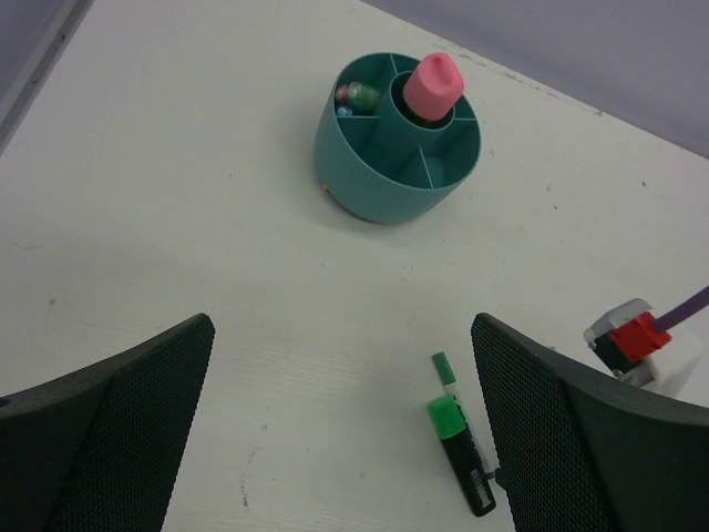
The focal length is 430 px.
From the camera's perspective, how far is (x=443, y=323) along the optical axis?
1.449ft

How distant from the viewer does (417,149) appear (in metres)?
0.382

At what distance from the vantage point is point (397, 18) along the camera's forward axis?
22.56 inches

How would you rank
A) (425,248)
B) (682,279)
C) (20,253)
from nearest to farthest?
(20,253) < (425,248) < (682,279)

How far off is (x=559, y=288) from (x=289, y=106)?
0.374m

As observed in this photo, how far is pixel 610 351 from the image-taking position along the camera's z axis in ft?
0.787

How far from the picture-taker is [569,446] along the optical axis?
0.280ft

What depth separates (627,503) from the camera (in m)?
0.069

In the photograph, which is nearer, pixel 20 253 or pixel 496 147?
pixel 20 253

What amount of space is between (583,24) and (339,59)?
33.9 centimetres

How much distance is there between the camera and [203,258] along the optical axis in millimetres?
382

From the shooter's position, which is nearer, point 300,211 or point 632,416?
point 632,416

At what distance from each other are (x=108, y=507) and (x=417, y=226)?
409 millimetres

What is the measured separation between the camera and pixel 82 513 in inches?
3.21

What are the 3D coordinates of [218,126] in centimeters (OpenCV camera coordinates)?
(-14.3, -14.2, 43.0)

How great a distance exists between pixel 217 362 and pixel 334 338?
0.340 ft

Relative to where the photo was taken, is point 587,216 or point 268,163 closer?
point 268,163

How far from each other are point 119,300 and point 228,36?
0.312 metres

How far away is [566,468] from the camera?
0.087m

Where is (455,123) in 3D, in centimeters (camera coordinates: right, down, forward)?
(9.2, -14.1, 41.8)

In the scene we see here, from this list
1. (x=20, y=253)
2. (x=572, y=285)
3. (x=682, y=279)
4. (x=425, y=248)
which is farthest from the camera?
(x=682, y=279)

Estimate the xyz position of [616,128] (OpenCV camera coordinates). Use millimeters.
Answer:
(392, -217, 657)

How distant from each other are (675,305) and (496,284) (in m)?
0.284
